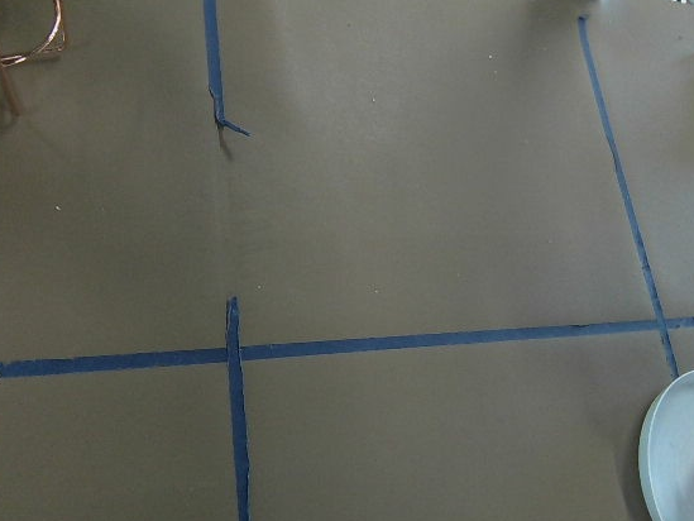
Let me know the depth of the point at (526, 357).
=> 19 inches
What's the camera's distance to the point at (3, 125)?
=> 15 inches
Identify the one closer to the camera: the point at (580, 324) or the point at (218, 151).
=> The point at (218, 151)
